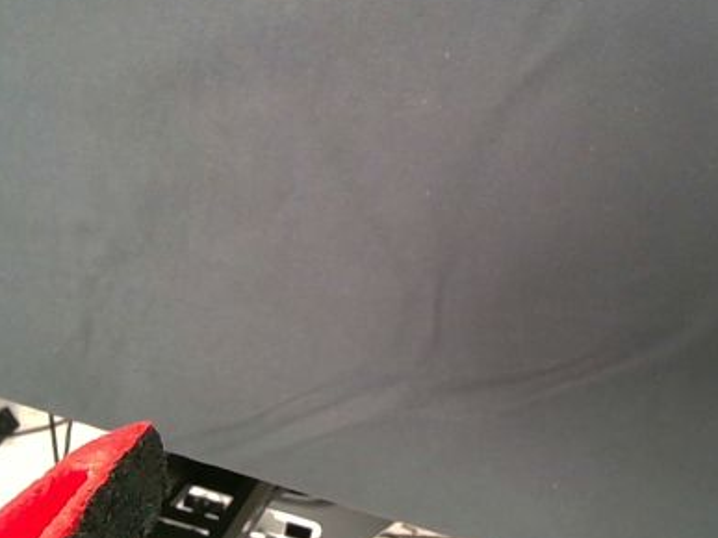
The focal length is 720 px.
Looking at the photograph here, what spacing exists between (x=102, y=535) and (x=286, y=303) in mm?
159

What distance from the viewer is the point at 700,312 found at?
215 millimetres

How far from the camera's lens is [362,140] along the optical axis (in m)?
0.22

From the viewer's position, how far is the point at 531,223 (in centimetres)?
21.6

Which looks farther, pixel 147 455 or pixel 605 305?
pixel 605 305

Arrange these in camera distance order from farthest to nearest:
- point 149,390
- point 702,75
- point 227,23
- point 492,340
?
point 149,390 → point 492,340 → point 227,23 → point 702,75

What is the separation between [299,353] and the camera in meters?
0.25

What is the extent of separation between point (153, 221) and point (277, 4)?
8.1cm

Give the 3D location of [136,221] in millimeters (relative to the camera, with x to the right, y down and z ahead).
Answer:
(-71, -15, 242)

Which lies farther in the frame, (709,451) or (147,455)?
(709,451)

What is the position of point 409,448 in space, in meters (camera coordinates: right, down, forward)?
(0.018, 0.064, 0.254)

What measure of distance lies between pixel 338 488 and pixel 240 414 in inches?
1.79

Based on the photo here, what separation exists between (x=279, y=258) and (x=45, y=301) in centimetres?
8.6

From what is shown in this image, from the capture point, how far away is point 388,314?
0.778 ft

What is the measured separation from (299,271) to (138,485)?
0.15 meters

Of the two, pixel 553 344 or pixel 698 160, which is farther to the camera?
pixel 553 344

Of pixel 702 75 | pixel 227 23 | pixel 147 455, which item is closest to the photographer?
pixel 147 455

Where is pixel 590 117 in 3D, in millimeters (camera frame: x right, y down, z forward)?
(67, -44, 201)

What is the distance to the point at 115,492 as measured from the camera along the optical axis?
0.09m

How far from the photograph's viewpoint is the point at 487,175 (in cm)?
21.4

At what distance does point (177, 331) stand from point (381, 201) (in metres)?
0.09

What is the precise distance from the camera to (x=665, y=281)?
0.703ft

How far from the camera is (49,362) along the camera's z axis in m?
0.27
